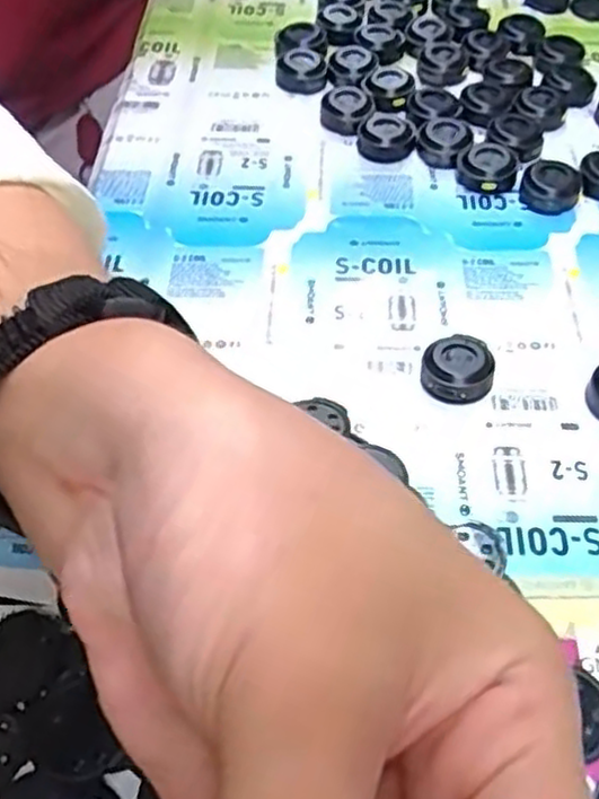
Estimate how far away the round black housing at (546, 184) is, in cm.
39.8
